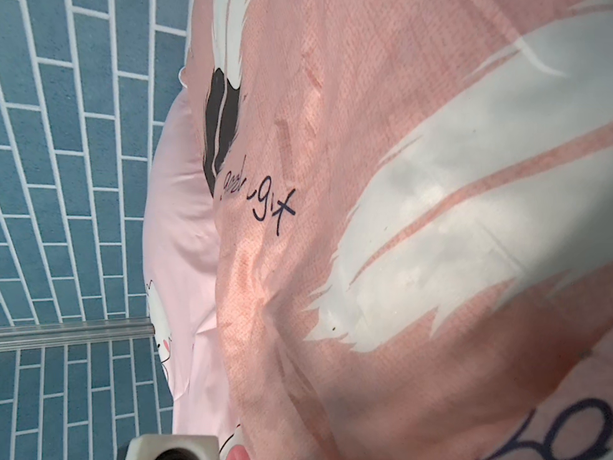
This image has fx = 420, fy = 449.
### Are the camera and the surface at (587, 233) more than 26 cm apart?
no

### I'm wondering how far the surface at (49, 404) is from the surface at (497, 324). I need it in centimetres.
95.4 cm

### Measure the surface at (239, 333) to the surface at (33, 306), straight line. I need it in centimetres.
74.0 cm

### 8 cm — is the surface at (497, 324) closer than that to the camera?
no

### By how much does the camera's distance to the surface at (49, 404) exceed its distance to the surface at (419, 396)? I need it in centimetres.
68.1 cm

### Find the depth of the surface at (33, 306). I need it in centimetres.
86.5 cm

### the depth at the surface at (537, 294)? I need it in centimetres.
11.3 cm

### 10 cm — is the surface at (239, 333) closer than that to the camera?
no

